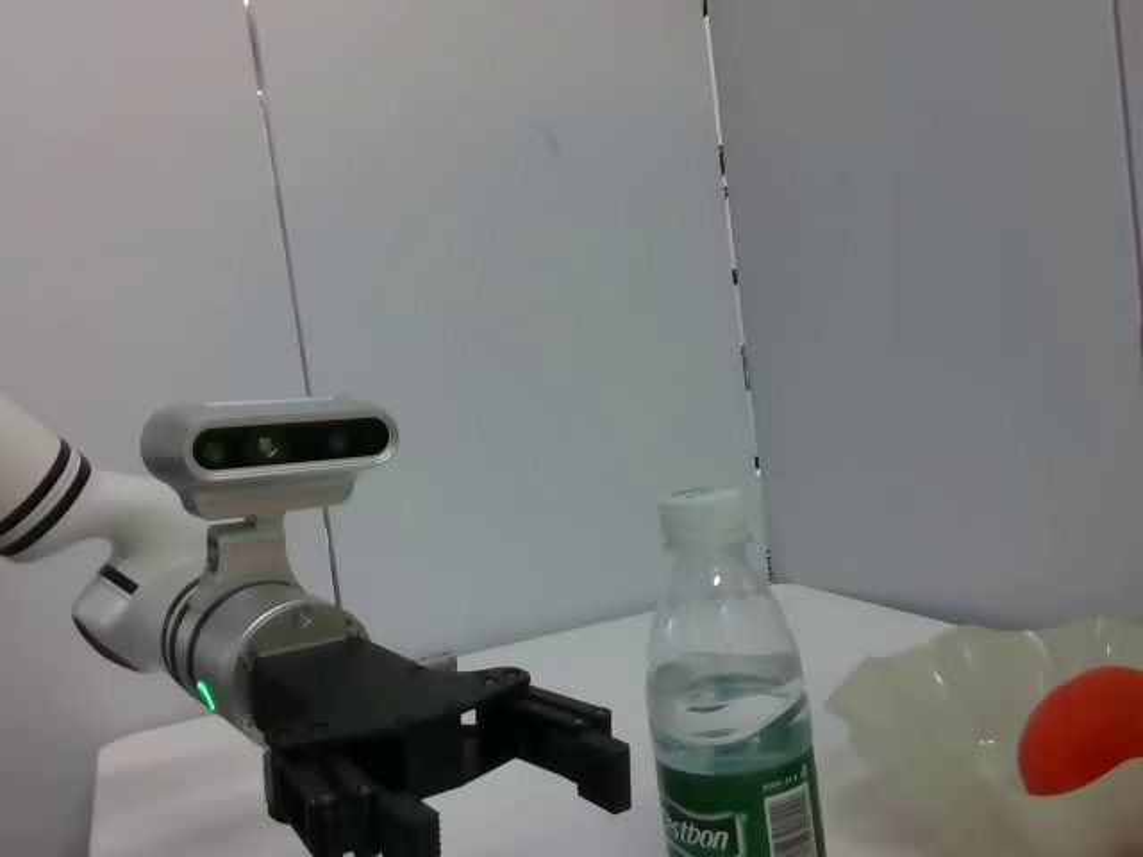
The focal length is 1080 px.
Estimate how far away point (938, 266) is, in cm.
80.3
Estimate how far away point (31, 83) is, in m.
0.769
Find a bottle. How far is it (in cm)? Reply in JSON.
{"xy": [727, 706], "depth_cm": 38.2}
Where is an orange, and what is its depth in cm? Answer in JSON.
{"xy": [1084, 732], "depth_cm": 45.3}
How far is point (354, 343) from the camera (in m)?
0.870
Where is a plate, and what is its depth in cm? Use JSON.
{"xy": [965, 716], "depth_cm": 56.0}
